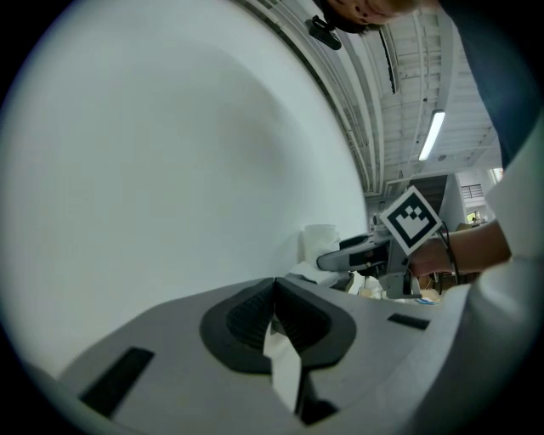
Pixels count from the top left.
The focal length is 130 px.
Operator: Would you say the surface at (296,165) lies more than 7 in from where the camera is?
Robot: Yes.
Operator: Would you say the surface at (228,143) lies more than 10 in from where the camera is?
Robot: No.
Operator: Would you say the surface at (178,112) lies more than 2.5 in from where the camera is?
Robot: Yes.
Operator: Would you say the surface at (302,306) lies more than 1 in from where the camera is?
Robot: Yes.
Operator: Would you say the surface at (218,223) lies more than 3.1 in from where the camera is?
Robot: Yes.
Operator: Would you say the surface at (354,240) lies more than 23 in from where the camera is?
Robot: No.
